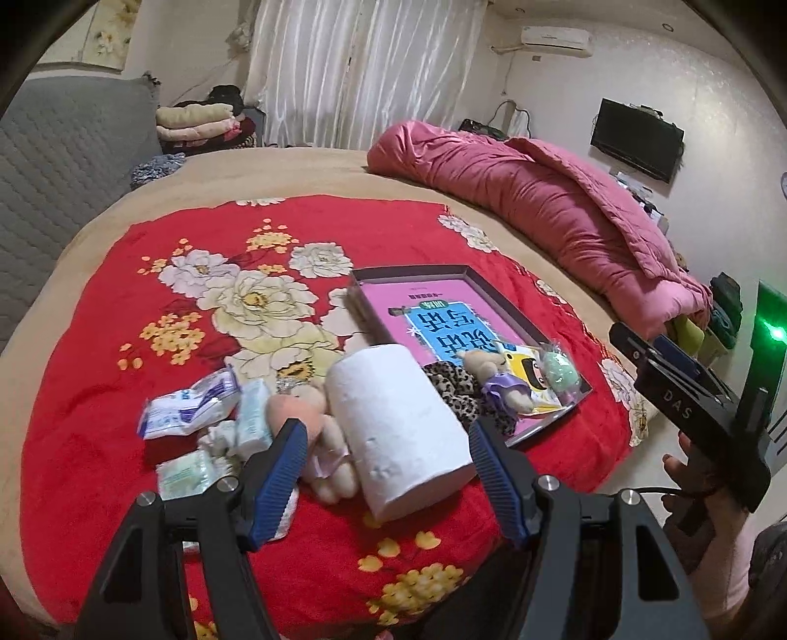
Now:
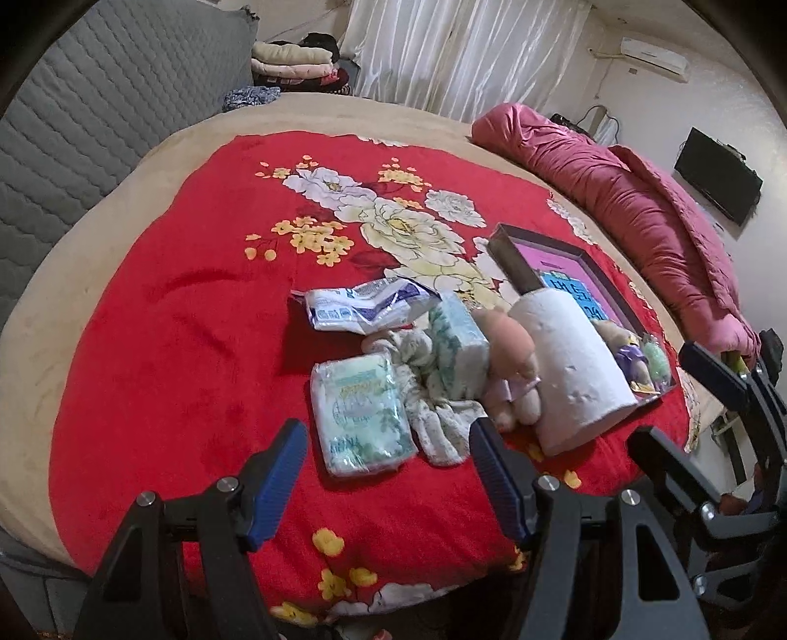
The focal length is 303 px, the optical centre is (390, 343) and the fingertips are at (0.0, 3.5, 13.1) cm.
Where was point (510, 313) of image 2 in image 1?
[326, 385]
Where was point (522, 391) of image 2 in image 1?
[331, 467]
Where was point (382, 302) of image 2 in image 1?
[199, 403]
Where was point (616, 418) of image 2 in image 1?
[456, 479]
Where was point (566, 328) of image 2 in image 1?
[370, 398]
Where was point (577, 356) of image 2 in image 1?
[379, 428]
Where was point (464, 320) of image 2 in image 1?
[251, 413]
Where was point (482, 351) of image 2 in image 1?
[262, 443]
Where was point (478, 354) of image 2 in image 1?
[260, 446]
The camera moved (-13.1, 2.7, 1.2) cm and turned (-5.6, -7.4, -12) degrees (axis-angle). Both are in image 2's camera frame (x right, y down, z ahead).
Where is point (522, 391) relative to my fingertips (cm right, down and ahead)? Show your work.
Same point in image 1: (331, 467)
Lens distortion: too large to triangulate
Depth by eye ≈ 21.1 cm
Right of the camera ≈ 9.9 cm
Down from the camera ≈ 3.6 cm
From the fingertips = (right, down, depth) - fingertips = (9.9, 3.6, 21.1) - (0.0, 3.5, 13.1) = (9.9, 0.1, 8.0) cm
Between the fingers? no
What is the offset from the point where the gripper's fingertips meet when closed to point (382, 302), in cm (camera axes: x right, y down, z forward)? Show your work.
Same point in image 1: (199, 403)
Lens distortion: too large to triangulate
Depth by eye ≈ 22.5 cm
Right of the camera = (x - centre x) · depth / focal length = (382 - 390) · 22.5 / 303 = -0.6 cm
Down from the camera = (y - centre y) · depth / focal length = (302 - 343) · 22.5 / 303 = -3.0 cm
From the fingertips = (right, down, depth) - fingertips = (-0.6, -3.0, 22.5) - (0.0, 3.5, 13.1) = (-0.6, -6.5, 9.4) cm
Between the fingers? no
